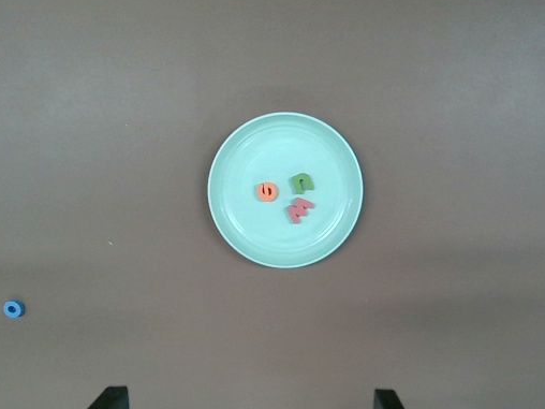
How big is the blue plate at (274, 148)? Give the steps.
Physical span ≈ 19.9 cm
Opposite edges: (285, 113), (285, 267)
Apparent span = 267 − 113 = 154 px
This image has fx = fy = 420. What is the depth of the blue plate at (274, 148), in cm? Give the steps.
Depth = focal length × physical span / apparent span = 420 × 19.9 / 154 = 54.3 cm
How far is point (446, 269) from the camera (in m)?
0.578
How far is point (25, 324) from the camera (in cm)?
60.0
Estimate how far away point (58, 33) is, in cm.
51.6
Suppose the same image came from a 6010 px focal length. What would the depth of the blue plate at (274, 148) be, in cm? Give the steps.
Depth = focal length × physical span / apparent span = 6010 × 19.9 / 154 = 776.6 cm
